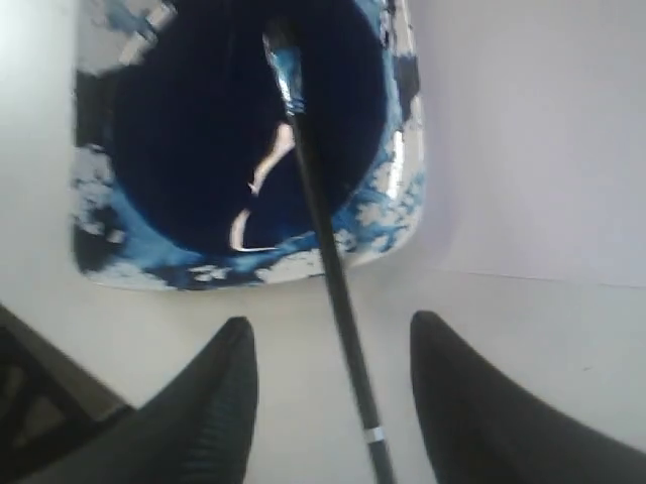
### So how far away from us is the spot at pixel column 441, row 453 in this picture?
I'd estimate 0.081 m.

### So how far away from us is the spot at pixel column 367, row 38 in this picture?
I'd estimate 0.316 m.

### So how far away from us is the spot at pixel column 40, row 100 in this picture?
I'd estimate 0.396 m.

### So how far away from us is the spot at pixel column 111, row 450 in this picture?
I'd estimate 0.071 m.

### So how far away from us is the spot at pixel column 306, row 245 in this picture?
I'd estimate 0.300 m.

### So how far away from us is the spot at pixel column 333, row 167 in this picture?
I'd estimate 0.307 m.

